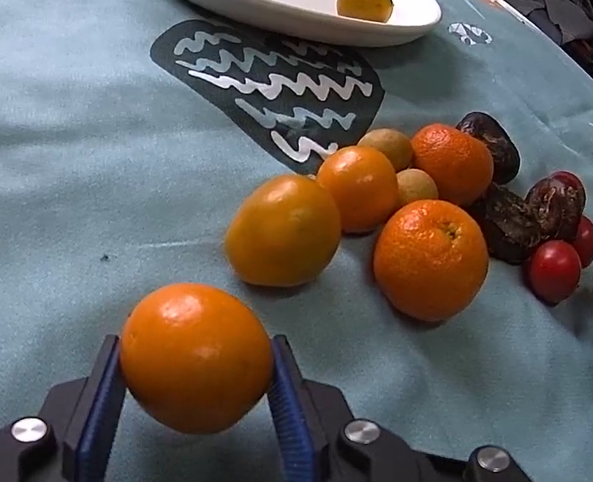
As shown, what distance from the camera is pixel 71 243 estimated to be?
14.6cm

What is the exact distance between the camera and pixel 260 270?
0.149 metres

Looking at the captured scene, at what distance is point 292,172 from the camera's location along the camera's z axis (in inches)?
8.01

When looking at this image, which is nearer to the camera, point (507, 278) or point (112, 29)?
point (507, 278)

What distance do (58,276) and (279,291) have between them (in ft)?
0.260

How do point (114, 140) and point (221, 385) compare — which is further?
point (114, 140)

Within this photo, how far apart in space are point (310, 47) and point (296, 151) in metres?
0.108

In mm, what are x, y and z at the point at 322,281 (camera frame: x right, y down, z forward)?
(10, 16, 172)

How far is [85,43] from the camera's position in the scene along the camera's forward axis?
0.215 m

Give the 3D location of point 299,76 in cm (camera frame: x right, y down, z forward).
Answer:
(0.4, -9.3, 24.4)

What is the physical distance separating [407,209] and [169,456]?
0.119 metres

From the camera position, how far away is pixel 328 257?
0.157 m

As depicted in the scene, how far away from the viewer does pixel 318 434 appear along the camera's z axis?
0.270 ft

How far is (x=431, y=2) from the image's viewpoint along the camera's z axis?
0.339 metres

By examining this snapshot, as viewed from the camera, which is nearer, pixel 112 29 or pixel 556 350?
pixel 556 350

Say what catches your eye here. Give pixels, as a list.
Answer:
- white oval plate (414, 20)

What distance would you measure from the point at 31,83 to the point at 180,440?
178 mm

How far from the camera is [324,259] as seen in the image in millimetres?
156
